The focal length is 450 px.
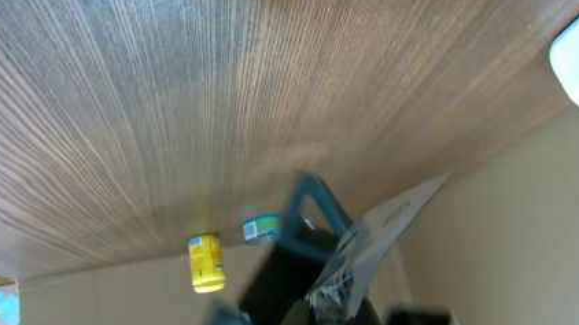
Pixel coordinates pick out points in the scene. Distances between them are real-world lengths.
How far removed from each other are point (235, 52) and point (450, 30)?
0.148 metres

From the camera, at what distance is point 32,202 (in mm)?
479

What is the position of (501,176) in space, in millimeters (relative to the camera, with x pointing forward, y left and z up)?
(631, -315, -20)

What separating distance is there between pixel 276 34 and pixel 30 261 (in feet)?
2.128

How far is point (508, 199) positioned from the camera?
625 millimetres

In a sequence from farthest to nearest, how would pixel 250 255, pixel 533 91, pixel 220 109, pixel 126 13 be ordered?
pixel 250 255 > pixel 533 91 > pixel 220 109 > pixel 126 13

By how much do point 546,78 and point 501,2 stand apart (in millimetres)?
169

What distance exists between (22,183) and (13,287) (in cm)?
58.0

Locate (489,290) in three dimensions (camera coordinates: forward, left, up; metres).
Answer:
(0.700, -0.330, -0.211)

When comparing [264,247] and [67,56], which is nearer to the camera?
[67,56]

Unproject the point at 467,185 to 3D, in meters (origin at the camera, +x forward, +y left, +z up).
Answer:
(0.718, -0.298, -0.039)

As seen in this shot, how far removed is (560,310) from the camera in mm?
554

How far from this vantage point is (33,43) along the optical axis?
9.73 inches

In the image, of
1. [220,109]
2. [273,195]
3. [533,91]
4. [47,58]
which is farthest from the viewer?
[273,195]

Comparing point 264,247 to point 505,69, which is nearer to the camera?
point 505,69

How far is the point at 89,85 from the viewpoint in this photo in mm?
295

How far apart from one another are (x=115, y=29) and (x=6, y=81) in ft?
0.267

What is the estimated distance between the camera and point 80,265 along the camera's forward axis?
84.5cm

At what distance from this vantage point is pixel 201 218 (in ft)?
2.226

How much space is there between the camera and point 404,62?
13.03 inches

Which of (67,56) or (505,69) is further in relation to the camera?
(505,69)

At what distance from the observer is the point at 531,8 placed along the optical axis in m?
0.289

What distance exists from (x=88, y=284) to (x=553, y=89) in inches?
33.95
